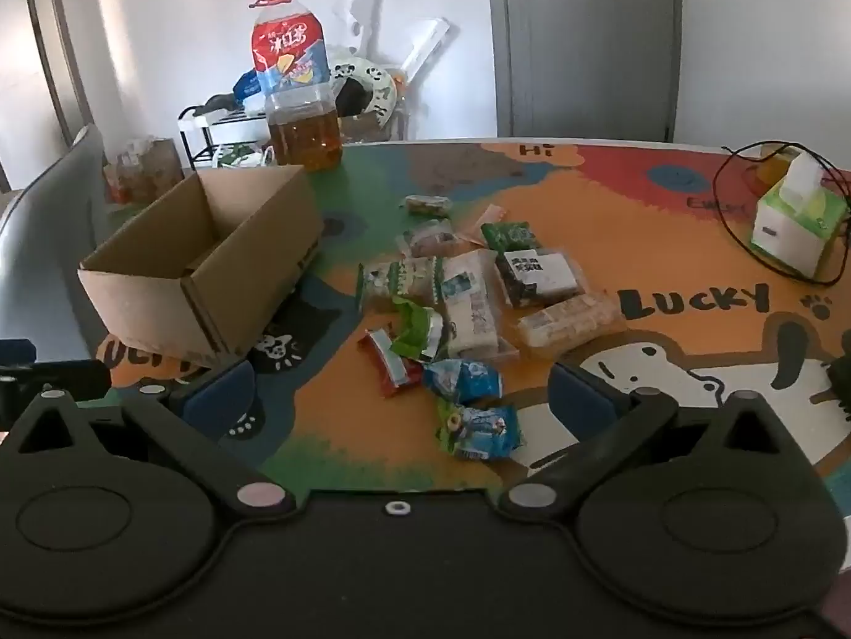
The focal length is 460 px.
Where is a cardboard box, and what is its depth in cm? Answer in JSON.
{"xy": [191, 283], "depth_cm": 30.6}
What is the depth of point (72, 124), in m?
2.30
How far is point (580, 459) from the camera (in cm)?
6.3
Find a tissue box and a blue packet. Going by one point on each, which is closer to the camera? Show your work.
Tissue box: at (795, 238), depth ≈ 34.9 cm
Blue packet: at (455, 380), depth ≈ 30.1 cm
Compare the depths: 30.1 < 34.9
Answer: blue packet
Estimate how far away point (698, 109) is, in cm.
155.3
